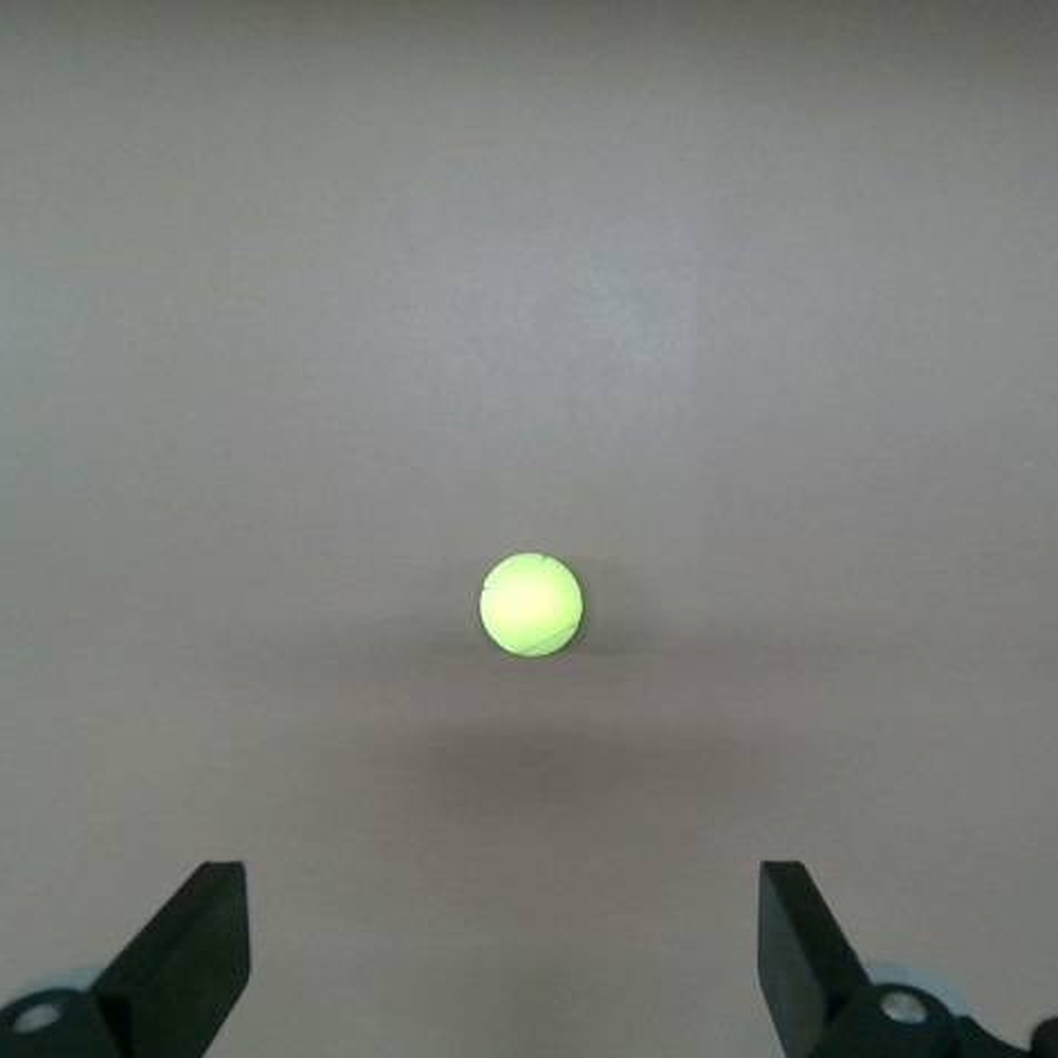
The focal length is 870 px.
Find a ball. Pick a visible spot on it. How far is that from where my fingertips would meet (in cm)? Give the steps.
Where the fingertips would meet: at (506, 876), depth ≈ 16.4 cm
Ball: at (534, 608), depth ≈ 54.0 cm
Ahead = object depth - fingertip depth = 54.0 - 16.4 = 37.6 cm
Right of the fingertips ≈ -0.6 cm
Down from the fingertips ≈ -2.5 cm
Straight-line distance = √(ahead² + right² + down²) = √(37.6² + (-0.6)² + (-2.5)²) = 37.7 cm
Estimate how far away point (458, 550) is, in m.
0.580
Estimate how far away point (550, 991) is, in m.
0.616
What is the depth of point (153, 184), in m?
0.555
